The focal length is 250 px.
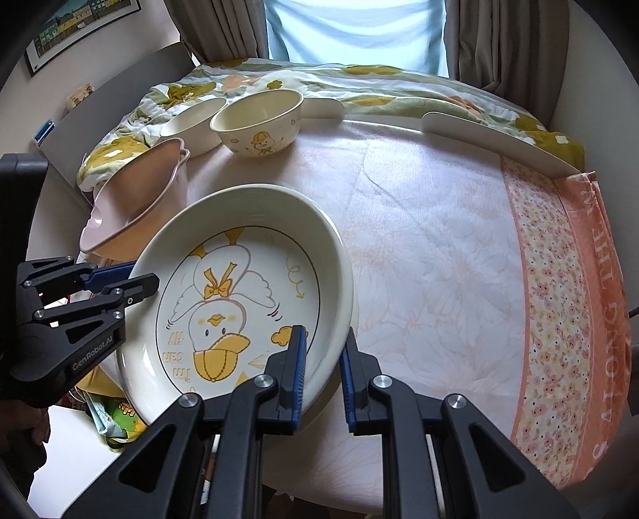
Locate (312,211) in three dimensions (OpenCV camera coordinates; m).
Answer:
(-0.004, -0.036, 0.144)

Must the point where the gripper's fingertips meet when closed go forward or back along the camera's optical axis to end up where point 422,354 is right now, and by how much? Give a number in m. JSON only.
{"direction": "forward", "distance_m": 0.030}

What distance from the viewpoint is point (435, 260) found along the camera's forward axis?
0.193 m

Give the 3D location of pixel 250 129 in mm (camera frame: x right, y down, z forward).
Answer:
(-75, -153, 225)

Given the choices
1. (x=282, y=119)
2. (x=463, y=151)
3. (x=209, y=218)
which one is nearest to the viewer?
(x=209, y=218)

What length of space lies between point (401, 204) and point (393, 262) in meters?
0.067

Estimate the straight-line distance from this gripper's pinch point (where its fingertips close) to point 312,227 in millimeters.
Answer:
68

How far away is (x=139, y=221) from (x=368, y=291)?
0.206 m

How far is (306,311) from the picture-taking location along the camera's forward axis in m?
0.151

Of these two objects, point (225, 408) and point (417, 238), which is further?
point (417, 238)

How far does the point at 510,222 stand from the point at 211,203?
294 mm

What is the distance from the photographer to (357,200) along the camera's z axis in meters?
0.231

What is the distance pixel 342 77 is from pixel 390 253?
1009mm

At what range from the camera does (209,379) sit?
0.479 feet

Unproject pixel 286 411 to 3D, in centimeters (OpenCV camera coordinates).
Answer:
(-1.0, 4.4, 6.8)

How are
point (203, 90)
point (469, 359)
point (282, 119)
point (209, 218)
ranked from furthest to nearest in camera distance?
point (203, 90), point (282, 119), point (209, 218), point (469, 359)

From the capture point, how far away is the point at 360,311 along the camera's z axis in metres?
0.180

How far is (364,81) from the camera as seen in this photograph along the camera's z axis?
2.525 feet

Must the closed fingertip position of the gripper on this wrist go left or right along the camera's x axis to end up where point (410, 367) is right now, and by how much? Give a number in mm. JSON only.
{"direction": "right", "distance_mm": 63}

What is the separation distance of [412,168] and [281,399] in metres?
0.263

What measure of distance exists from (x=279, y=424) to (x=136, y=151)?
970 millimetres

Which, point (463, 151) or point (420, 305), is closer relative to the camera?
point (420, 305)

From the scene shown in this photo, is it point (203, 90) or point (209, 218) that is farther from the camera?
point (203, 90)

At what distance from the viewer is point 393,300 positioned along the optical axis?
0.181 metres

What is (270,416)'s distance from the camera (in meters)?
0.065

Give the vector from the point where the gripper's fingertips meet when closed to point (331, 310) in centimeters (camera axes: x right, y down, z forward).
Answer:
(0.5, -1.5, 0.5)

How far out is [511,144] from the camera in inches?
8.90
